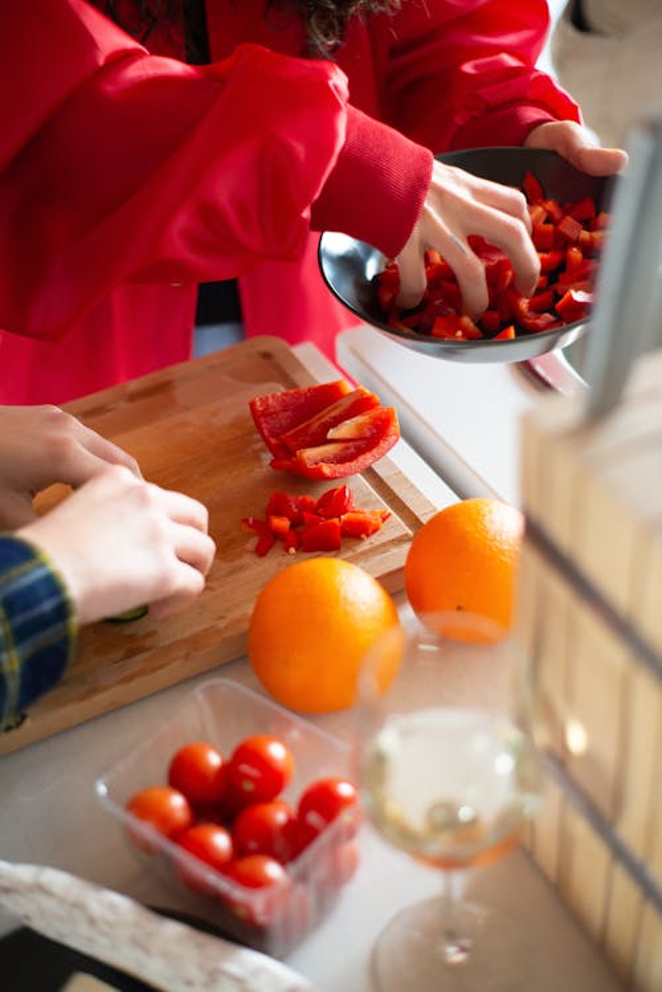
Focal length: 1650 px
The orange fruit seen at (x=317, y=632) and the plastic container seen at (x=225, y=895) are 15.7 centimeters apart.
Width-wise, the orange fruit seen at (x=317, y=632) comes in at 8.2 centimeters.
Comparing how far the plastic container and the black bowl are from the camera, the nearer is the plastic container.
